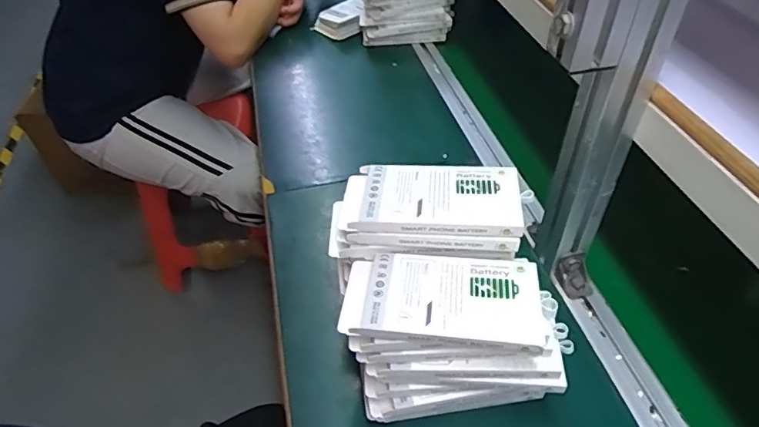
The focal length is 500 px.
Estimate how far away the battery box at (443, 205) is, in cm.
43.2
